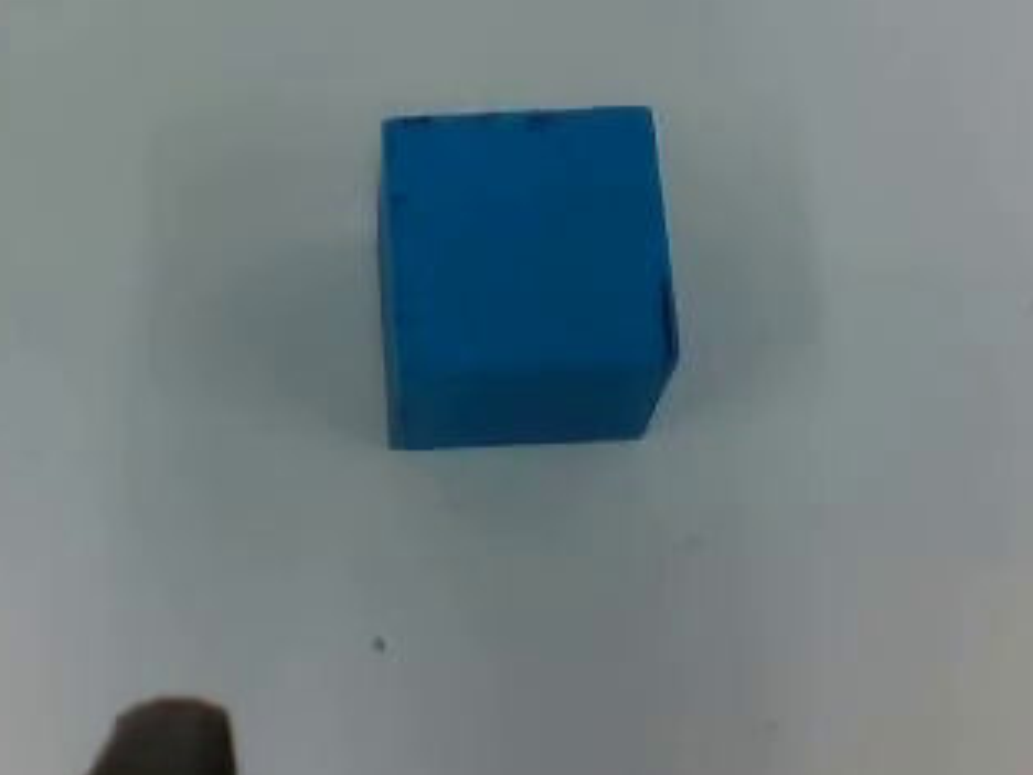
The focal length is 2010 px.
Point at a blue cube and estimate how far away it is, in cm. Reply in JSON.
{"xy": [528, 276], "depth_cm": 35.0}
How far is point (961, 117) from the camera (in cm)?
41.9
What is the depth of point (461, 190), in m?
0.357
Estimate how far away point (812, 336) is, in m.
0.401
